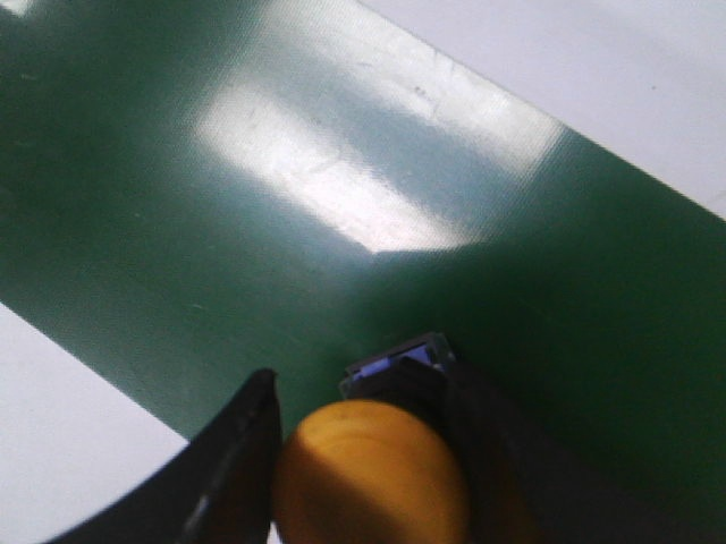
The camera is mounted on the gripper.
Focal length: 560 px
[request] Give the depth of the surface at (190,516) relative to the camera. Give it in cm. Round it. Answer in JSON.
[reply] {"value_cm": 7}
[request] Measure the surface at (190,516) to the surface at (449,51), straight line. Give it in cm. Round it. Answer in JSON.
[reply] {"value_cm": 22}
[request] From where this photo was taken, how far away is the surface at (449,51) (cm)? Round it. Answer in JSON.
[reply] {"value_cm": 24}
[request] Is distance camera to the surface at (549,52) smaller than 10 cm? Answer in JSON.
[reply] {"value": false}
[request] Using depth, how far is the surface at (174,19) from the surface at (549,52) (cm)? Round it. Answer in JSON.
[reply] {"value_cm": 15}
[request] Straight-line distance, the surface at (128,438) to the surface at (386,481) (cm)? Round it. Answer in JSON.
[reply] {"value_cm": 21}
